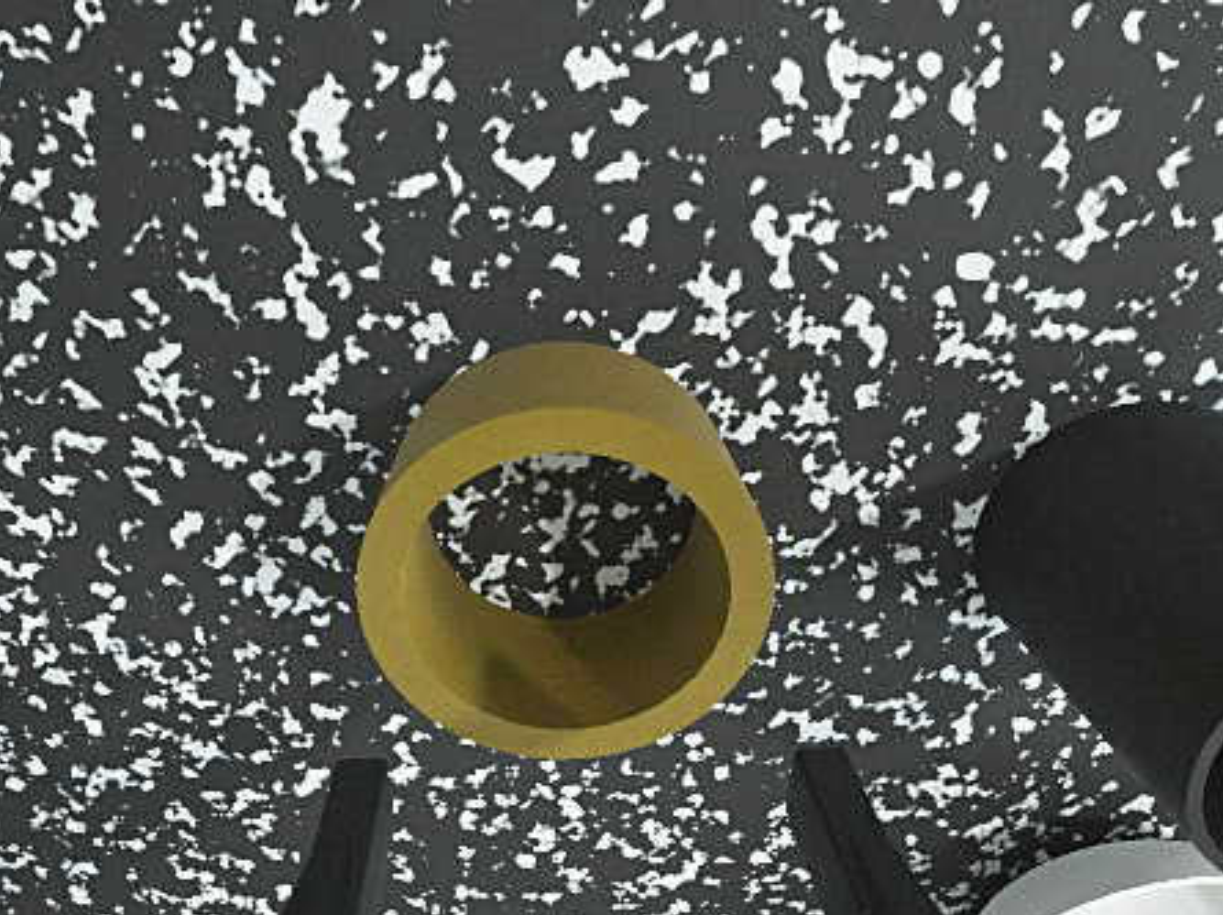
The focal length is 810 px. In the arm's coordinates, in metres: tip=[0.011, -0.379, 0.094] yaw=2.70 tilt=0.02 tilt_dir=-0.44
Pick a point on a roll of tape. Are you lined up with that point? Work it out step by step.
Roll of tape: pixel (584, 658)
Going straight down, the gripper lands at: (574, 530)
Gap right in the picture ≈ 0.002 m
Gap up in the picture ≈ -0.030 m
Picture right, in the arm's axes = (cos(yaw), sin(yaw)) = (cos(2.70), sin(2.70)) = (-0.904, 0.427)
Picture up, in the arm's axes = (-sin(yaw), cos(yaw)) = (-0.427, -0.904)
Move = gap right × picture right + gap up × picture up = 0.002 × (-0.904, 0.427) + (-0.030) × (-0.427, -0.904) = (0.011, 0.028) m
Target = tip + move = (0.011, -0.379) + (0.011, 0.028) = (0.022, -0.351) m
Distance to move = √(0.011² + 0.028²) = 0.030 m
Lined up (within 0.02 m)? 0.030 ≥ 0.02, so no
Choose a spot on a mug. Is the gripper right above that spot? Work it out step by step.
Mug: pixel (1218, 605)
Going straight down, the gripper lands at: (574, 530)
Gap right in the picture ≈ 0.122 m
Gap up in the picture ≈ 0.022 m (as if seen from straight overhead; perspective puts the point's pixel below the landing spot)
Picture right, in the arm's axes = (cos(yaw), sin(yaw)) = (cos(2.70), sin(2.70)) = (-0.904, 0.427)
Picture up, in the arm's axes = (-sin(yaw), cos(yaw)) = (-0.427, -0.904)
Move = gap right × picture right + gap up × picture up = 0.122 × (-0.904, 0.427) + 0.022 × (-0.427, -0.904) = (-0.120, 0.032) m
Target = tip + move = (0.011, -0.379) + (-0.120, 0.032) = (-0.109, -0.347) m
Distance to move = √((-0.120)² + 0.032²) = 0.124 m
Lined up (within 0.02 m)? 0.124 ≥ 0.02, so no
